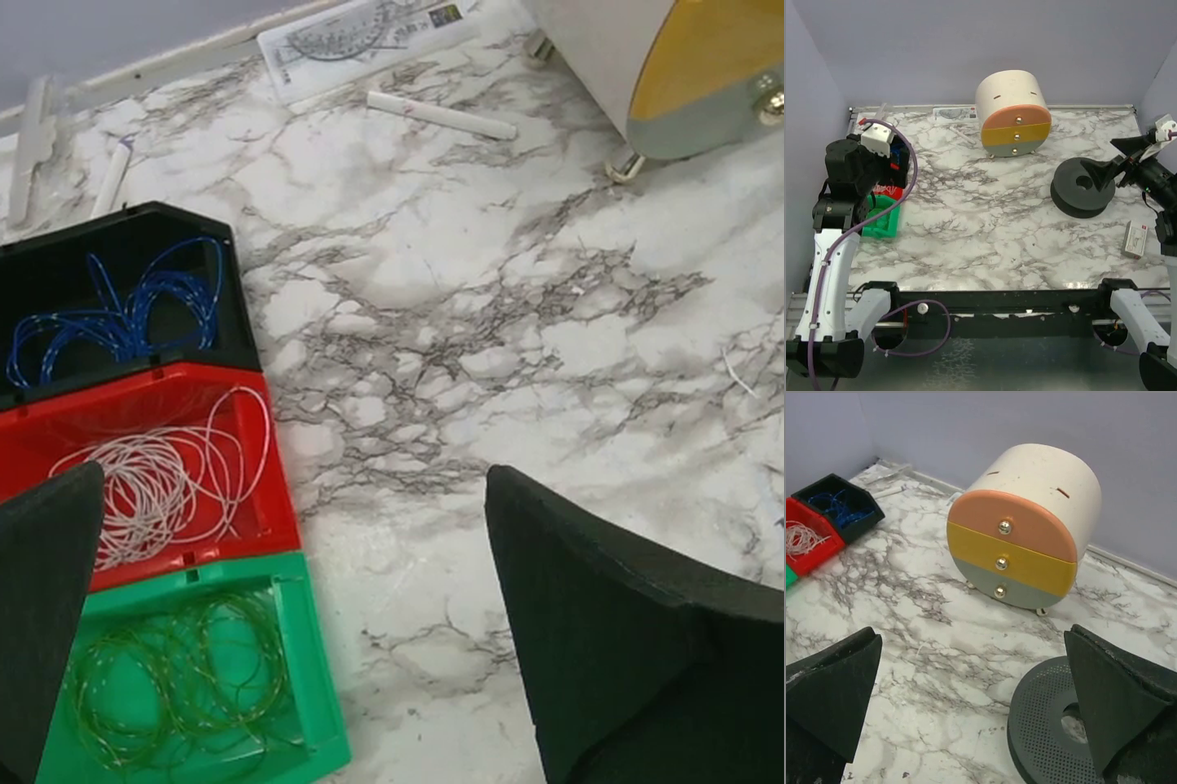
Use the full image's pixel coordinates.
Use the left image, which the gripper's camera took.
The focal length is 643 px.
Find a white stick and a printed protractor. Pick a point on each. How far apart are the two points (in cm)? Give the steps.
White stick: at (440, 115), depth ≈ 51.0 cm
Printed protractor: at (364, 27), depth ≈ 55.1 cm
Gap across the image ≈ 11.1 cm
Depth gap = 55.1 - 51.0 = 4.1 cm
Distance = √(gap across the image² + depth gap²) = √(11.1² + 4.1²) = 11.8 cm
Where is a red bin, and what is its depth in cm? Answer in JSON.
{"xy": [121, 393], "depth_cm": 38.9}
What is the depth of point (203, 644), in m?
0.408
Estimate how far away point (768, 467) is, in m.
0.403
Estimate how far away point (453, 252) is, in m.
0.477
